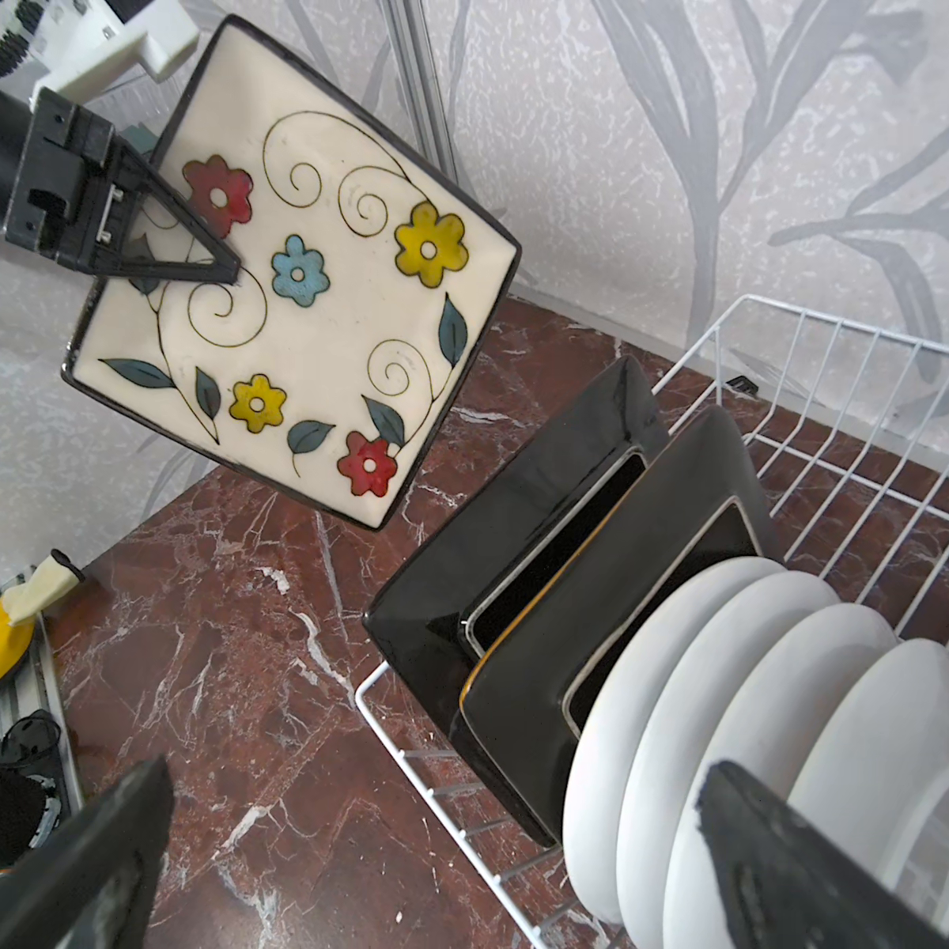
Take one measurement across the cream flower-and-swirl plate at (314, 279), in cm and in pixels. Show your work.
Physical span: about 21.4 cm
Edges: (212, 456), (380, 125)
Span in pixels = sqrt((380 - 212)^2 + (456 - 125)^2) = 371 px
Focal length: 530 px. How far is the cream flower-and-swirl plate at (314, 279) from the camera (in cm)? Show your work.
Depth = focal length * physical span / span in pixels = 530 * 21.4 / 371 = 30.6 cm
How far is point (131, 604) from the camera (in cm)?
59.9
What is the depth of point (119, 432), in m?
0.675
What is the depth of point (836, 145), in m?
0.407
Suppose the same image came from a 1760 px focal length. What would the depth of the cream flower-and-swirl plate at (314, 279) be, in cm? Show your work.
Depth = focal length * physical span / span in pixels = 1760 * 21.4 / 371 = 101.5 cm
